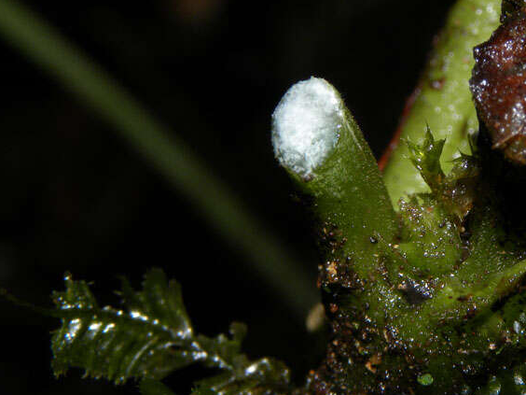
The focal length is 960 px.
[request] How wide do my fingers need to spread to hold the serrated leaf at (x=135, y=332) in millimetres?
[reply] 10 millimetres
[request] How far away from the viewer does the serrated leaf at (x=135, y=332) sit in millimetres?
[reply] 84 millimetres
